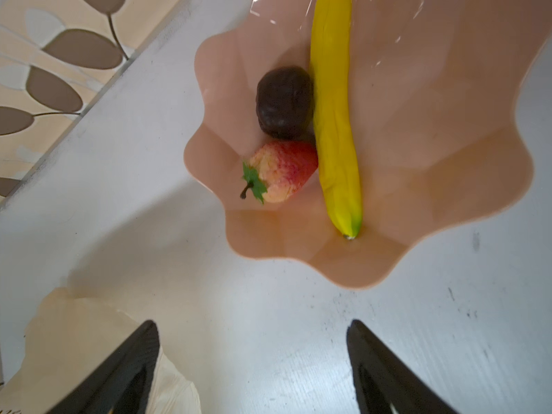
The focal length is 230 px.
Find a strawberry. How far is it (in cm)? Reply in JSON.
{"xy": [279, 168], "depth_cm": 19.4}
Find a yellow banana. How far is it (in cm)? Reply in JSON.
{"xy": [330, 30], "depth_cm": 18.5}
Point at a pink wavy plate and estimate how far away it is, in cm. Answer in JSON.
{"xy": [443, 56], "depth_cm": 16.8}
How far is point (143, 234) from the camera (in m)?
0.352
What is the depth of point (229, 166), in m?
0.242
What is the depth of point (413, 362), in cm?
19.7
